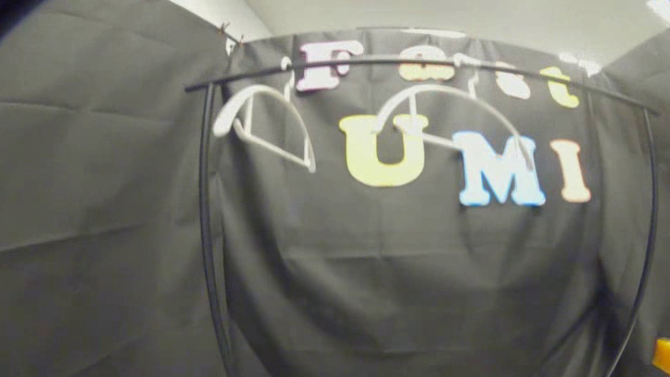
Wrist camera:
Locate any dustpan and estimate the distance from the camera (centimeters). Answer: I can't spot any dustpan.
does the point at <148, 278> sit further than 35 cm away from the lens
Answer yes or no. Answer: yes
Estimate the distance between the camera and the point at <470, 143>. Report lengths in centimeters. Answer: 105.5 cm
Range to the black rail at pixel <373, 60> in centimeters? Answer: 46.0 cm
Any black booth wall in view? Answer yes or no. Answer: yes
